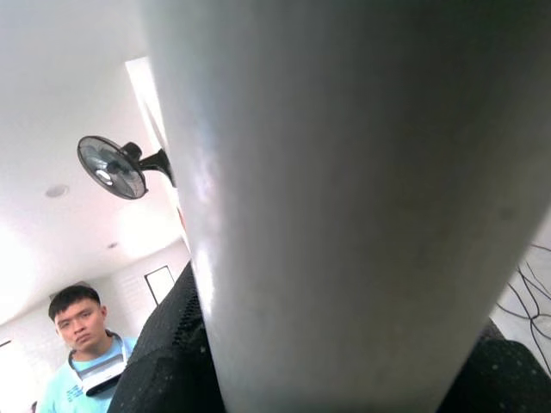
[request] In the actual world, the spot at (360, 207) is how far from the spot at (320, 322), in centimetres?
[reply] My estimate is 2 cm.
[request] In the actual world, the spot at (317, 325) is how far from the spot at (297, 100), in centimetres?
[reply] My estimate is 3 cm.
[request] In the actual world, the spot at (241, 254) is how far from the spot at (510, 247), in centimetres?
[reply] My estimate is 4 cm.
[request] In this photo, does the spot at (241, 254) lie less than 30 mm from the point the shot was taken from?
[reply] no
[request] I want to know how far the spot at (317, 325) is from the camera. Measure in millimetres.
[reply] Close to 56 mm.
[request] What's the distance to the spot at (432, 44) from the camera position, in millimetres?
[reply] Around 38 mm.
